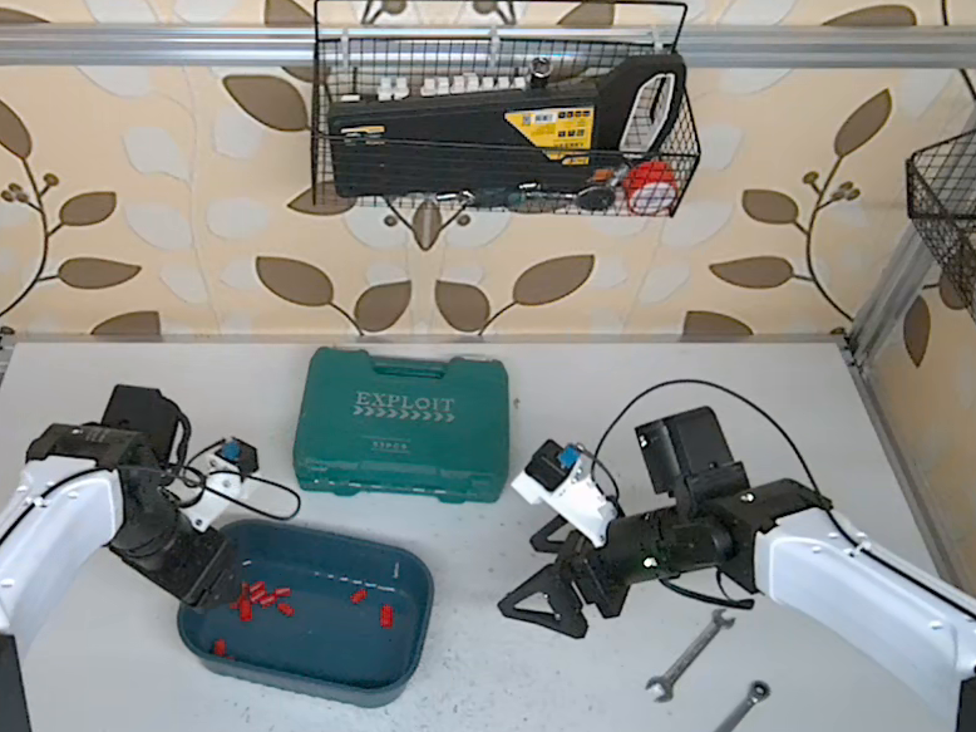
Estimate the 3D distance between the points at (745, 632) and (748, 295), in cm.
46.1
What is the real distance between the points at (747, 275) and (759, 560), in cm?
66.5
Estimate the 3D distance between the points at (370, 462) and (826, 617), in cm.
54.3
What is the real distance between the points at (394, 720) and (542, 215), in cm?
63.3
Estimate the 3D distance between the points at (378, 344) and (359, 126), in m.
0.451
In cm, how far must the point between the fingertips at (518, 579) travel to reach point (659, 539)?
15.4
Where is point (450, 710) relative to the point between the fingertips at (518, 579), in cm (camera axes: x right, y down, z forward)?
-5.8, 13.8, 5.5
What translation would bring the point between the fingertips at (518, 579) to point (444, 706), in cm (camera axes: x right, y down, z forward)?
-6.4, 13.4, 5.7
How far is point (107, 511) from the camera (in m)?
0.627
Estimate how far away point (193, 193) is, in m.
1.094
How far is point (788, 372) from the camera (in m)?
1.195
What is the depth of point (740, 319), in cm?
124.7
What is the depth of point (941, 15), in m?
0.927
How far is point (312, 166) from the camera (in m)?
0.854
